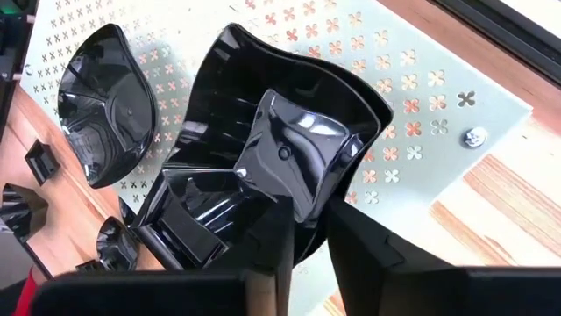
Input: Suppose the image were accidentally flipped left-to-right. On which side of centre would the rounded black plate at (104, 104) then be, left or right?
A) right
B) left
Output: A) right
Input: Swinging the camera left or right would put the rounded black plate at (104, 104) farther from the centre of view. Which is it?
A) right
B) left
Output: A) right
